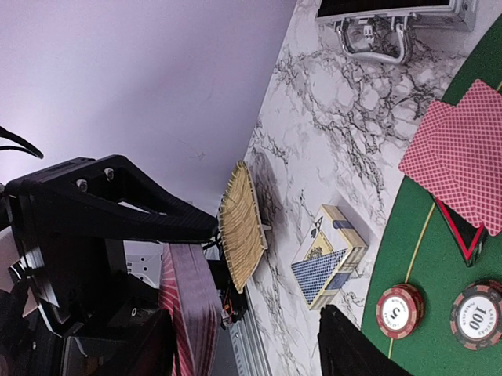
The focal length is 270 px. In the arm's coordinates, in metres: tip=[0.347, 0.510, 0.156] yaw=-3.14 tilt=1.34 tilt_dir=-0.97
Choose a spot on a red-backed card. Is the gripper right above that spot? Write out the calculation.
Red-backed card: at (420, 164)
Going straight down, the gripper lands at: (438, 296)
Offset right in the image ~ 0.016 m, ignoring height (the point only appears left of the landing spot because of the viewpoint)
Offset up in the image ~ 0.093 m
Image right, in the arm's axes = (cos(yaw), sin(yaw)) = (cos(-3.14), sin(-3.14)) = (-1.000, -0.002)
Image up, in the arm's axes = (-sin(yaw), cos(yaw)) = (0.002, -1.000)
Move = offset right * image right + offset up * image up = 0.016 * (-1.000, -0.002) + 0.093 * (0.002, -1.000) = (-0.016, -0.093) m
Target = tip + move = (0.347, 0.510) + (-0.016, -0.093) = (0.331, 0.417) m
Distance to move = sqrt((-0.016)**2 + (-0.093)**2) = 0.094 m
Lined up (within 0.02 m)? 0.094 >= 0.02, so no
